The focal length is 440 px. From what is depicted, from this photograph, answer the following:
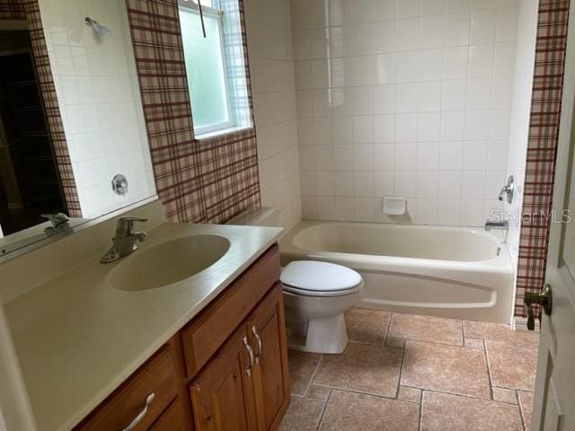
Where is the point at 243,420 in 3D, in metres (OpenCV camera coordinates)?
(-0.15, 0.69, 1.46)

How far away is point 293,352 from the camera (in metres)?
2.41

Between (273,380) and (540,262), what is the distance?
159 cm

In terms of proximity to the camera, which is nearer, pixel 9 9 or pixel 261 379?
pixel 9 9

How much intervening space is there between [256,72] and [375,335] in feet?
5.63

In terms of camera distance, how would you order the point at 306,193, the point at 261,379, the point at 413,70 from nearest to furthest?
the point at 261,379 → the point at 413,70 → the point at 306,193

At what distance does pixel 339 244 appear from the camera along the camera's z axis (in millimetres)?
3490

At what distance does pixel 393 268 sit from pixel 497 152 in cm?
112

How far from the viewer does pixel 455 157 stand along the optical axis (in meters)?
3.10

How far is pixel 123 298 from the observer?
1186 millimetres

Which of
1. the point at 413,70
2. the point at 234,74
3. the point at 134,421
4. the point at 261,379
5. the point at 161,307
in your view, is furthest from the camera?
the point at 413,70

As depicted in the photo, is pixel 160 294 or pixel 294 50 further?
pixel 294 50

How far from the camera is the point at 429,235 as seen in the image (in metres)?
3.24

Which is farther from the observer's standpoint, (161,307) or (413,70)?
(413,70)

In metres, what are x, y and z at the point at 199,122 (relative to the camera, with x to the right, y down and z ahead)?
(-0.46, -0.48, 2.28)

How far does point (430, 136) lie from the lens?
3.11 m

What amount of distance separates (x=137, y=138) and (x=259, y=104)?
111 centimetres

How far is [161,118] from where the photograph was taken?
1.83 m

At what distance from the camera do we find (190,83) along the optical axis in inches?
86.4

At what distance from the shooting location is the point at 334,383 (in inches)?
83.8

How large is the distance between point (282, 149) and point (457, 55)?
4.35 ft

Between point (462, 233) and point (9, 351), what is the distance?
10.2 ft

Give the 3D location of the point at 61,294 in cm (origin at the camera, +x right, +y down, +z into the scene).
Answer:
(-64, 22, 123)
